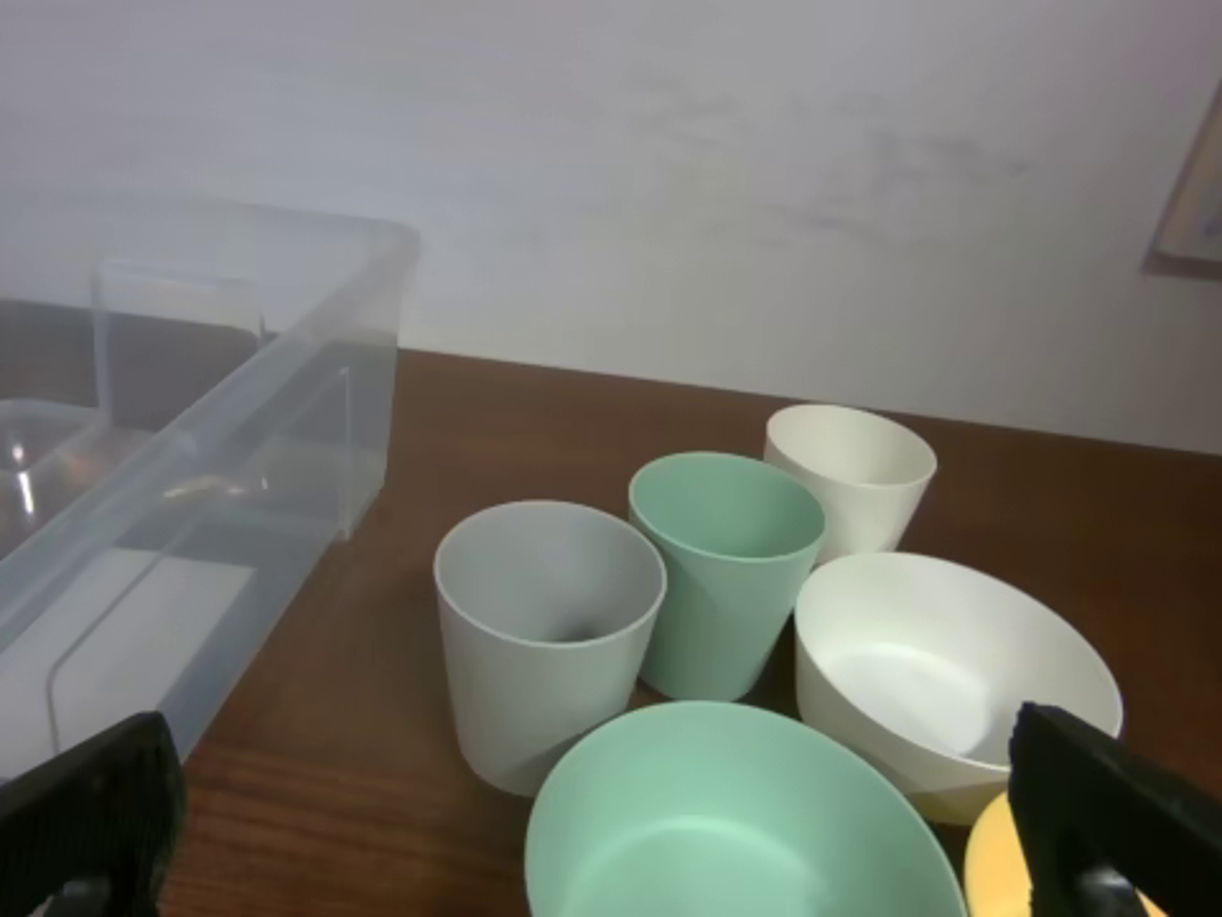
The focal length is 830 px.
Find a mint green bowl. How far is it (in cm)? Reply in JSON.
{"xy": [711, 813], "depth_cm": 27.8}
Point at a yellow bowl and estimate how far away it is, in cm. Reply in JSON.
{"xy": [994, 874], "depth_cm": 23.3}
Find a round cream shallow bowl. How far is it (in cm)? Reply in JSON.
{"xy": [930, 648], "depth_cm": 36.7}
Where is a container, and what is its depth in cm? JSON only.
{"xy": [82, 370], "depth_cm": 47.5}
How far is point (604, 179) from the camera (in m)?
0.564
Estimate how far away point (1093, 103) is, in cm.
51.5
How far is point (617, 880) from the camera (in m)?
0.261
